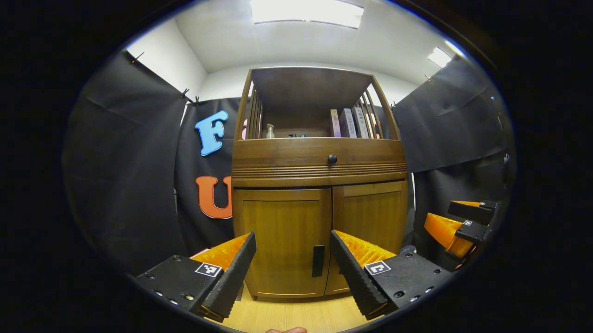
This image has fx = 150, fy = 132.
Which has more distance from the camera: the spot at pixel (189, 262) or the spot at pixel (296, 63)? spot at pixel (296, 63)
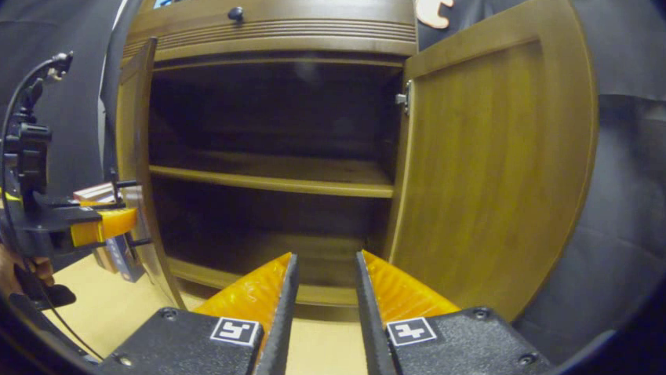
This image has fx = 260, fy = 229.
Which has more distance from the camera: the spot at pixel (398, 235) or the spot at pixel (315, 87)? spot at pixel (315, 87)
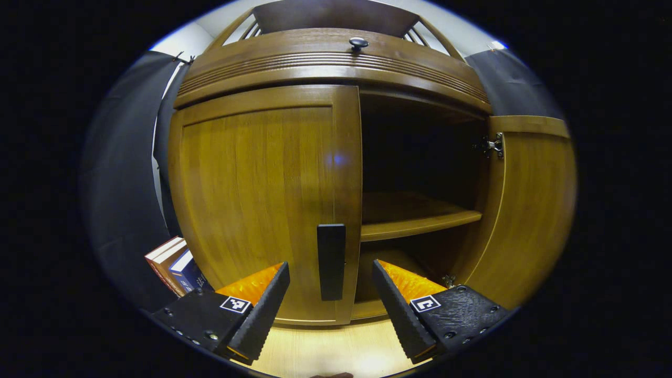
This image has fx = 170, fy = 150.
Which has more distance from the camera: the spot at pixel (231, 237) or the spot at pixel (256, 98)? spot at pixel (231, 237)
